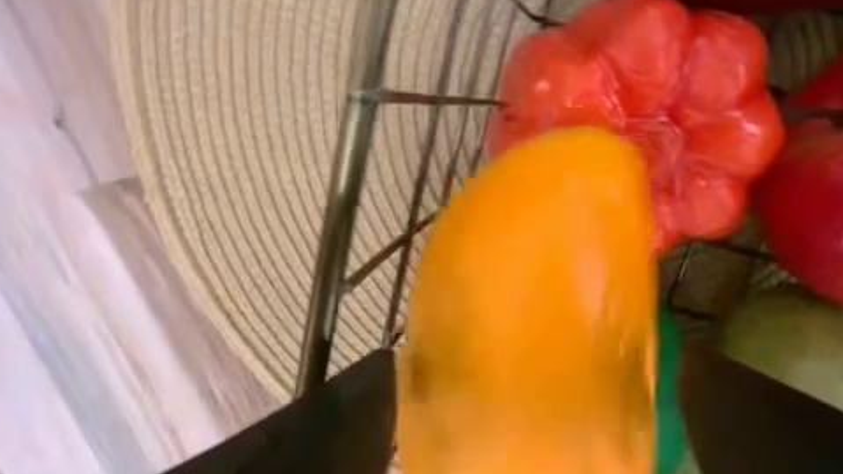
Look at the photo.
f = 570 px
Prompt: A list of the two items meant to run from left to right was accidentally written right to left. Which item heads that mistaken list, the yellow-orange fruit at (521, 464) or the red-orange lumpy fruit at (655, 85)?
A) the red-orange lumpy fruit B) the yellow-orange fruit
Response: A) the red-orange lumpy fruit

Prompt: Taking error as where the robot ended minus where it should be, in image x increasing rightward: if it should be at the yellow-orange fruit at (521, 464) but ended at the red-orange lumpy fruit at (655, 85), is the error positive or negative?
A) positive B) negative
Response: A) positive

